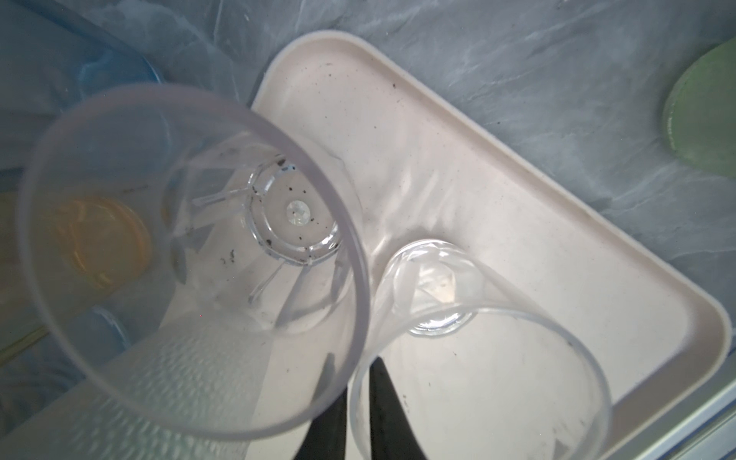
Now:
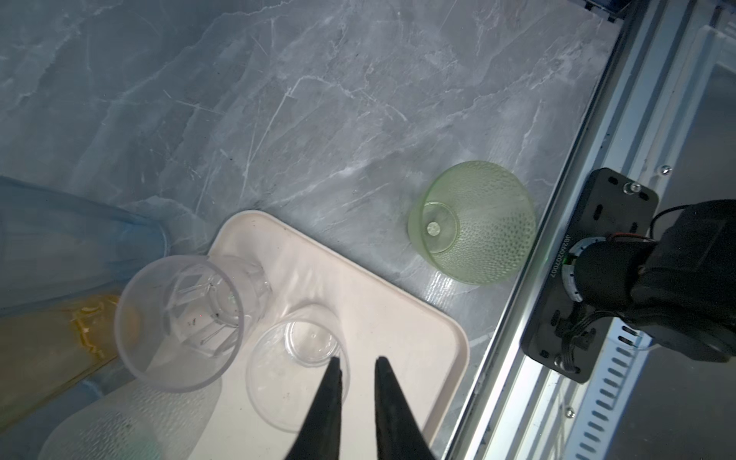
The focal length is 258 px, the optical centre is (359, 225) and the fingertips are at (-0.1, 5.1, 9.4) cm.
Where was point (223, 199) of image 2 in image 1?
[266, 12]
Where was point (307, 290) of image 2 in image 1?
[423, 212]
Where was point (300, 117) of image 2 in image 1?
out of view
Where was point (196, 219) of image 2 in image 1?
[216, 55]
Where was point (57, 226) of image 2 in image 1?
out of view
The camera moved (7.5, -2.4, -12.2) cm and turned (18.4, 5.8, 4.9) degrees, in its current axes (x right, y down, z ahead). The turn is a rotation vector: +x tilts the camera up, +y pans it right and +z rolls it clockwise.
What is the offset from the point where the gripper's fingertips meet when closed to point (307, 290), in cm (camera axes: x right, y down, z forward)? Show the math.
Same point in image 1: (423, 212)
Lens distortion: small
Corrected for the turn = (423, 212) rotated by (-18.4, -5.8, -4.9) degrees = (400, 292)
Disparity in x = 400 - 307 = 93 px
Pixels from centre = 400 - 359 = 41 px
Depth = (focal length × move right - pixels from centre × move ahead) / disparity = (258 × 7.5 - 41 × (-12.2)) / 93 = (1935 - (-500.2)) / 93 = 2435.2 / 93 = 26.2 cm
Right of the camera ≈ -5.3 cm
Down from the camera ≈ 6.2 cm
From the fingertips = (right, down, depth) - fingertips = (-5.3, 6.2, 26.2) - (-0.1, 5.1, 9.4) = (-5.2, 1.1, 16.8) cm
Between the fingers? no
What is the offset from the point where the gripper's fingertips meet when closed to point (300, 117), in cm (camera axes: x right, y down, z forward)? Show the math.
Same point in image 1: out of view, so can't triangulate
Depth ≈ 27.0 cm
Right of the camera ≈ -6.1 cm
Down from the camera ≈ -10.5 cm
From the fingertips = (right, down, depth) - fingertips = (-6.1, -10.5, 27.0) - (-0.1, 5.1, 9.4) = (-6.0, -15.6, 17.6) cm
Between the fingers? no
